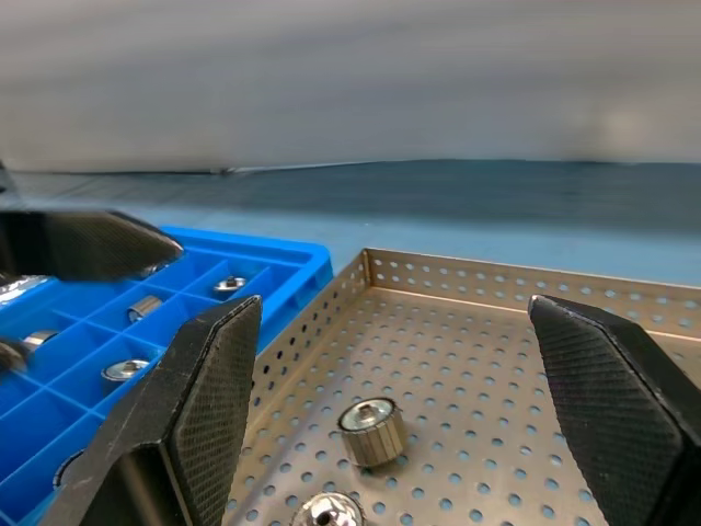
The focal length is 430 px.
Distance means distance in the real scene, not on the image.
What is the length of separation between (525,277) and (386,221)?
0.20 m

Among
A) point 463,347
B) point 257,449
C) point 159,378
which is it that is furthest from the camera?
point 463,347

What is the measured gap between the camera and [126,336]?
1.026ft

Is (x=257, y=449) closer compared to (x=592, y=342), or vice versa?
(x=592, y=342)

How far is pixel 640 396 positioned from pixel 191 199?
0.71 metres

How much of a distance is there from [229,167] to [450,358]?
0.62 meters

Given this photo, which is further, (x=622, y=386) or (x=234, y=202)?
(x=234, y=202)

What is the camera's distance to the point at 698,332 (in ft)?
0.88

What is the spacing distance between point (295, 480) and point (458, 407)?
0.338 feet

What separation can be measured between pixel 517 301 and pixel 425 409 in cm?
11.9

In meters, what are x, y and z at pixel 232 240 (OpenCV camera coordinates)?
(-0.100, -0.021, 0.396)

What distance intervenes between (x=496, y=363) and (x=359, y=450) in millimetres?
115

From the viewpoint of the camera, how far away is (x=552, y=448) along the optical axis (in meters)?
0.23

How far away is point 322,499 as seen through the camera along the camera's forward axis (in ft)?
0.64

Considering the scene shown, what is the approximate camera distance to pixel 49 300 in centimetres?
36.9

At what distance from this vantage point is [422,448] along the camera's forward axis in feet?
0.78

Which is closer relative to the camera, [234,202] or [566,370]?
[566,370]

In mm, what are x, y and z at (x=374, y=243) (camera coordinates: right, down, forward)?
(32, -20, 446)

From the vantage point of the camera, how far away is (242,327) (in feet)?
0.28

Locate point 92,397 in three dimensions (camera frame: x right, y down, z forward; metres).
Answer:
(-0.164, 0.088, 0.284)

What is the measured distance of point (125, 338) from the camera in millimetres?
314

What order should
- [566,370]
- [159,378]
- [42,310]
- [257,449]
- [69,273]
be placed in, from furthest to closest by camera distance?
[42,310] > [257,449] > [69,273] > [566,370] > [159,378]

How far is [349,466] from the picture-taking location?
0.24m
